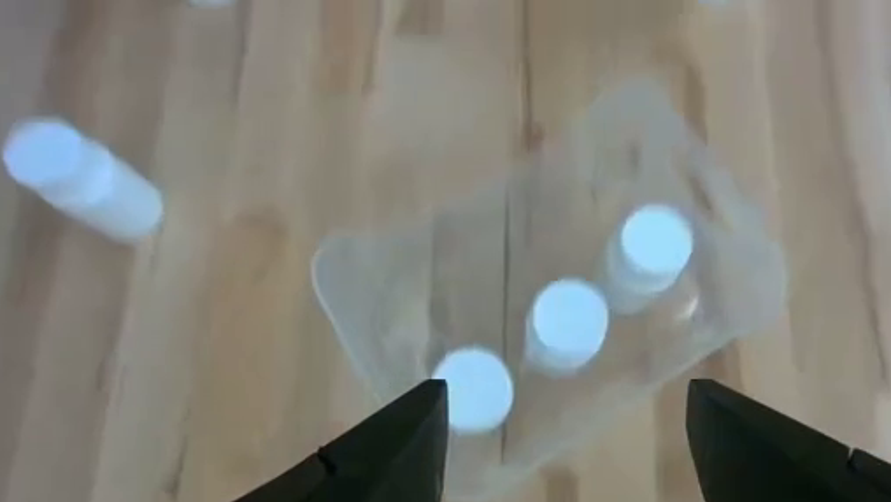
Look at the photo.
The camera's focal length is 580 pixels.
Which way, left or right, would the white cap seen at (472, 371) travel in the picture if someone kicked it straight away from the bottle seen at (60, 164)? right
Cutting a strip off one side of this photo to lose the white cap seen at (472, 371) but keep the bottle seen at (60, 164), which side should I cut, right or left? right
